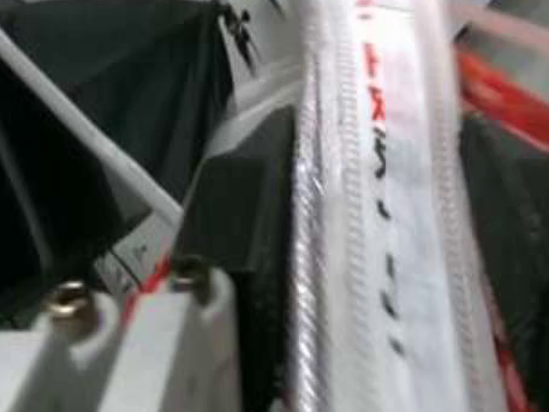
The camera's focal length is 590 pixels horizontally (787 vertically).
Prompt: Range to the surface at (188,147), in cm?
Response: 127 centimetres

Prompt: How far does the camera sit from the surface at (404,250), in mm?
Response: 111 millimetres

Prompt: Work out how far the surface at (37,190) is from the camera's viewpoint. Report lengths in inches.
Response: 43 inches

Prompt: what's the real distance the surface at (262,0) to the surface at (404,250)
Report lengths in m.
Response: 2.49 metres

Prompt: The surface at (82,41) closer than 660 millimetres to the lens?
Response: nope

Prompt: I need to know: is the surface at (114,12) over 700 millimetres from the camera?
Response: yep

